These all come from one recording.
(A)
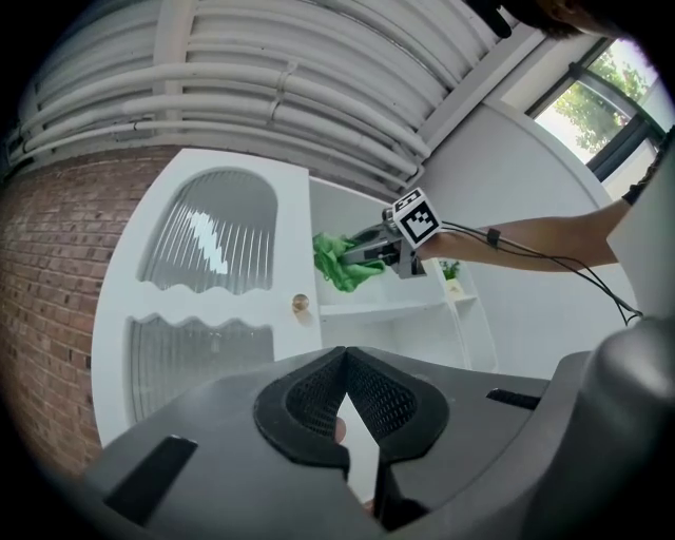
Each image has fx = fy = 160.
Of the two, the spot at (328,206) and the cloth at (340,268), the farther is the spot at (328,206).
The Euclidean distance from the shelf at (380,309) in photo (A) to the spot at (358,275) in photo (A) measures 77 mm.
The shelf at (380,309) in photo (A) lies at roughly 279 mm from the camera.
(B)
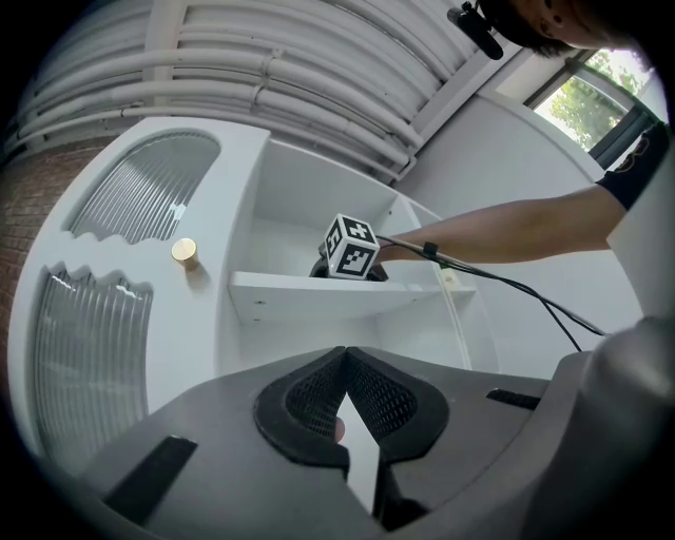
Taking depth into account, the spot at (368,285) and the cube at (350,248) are 59 mm apart.
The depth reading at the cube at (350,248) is 227 mm.
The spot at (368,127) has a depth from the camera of 964 mm.
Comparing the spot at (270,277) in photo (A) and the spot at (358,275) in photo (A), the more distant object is the spot at (358,275) in photo (A).
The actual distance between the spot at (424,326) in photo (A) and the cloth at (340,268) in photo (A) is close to 357 mm.
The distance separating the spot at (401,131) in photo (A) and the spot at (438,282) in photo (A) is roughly 891 mm.
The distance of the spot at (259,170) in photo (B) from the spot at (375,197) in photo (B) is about 328 mm.
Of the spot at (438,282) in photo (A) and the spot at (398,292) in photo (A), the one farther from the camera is the spot at (398,292) in photo (A).
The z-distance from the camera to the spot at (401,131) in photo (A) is 722 mm.
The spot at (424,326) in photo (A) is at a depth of 458 mm.
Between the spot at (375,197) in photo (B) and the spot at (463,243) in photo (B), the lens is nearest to the spot at (463,243) in photo (B).
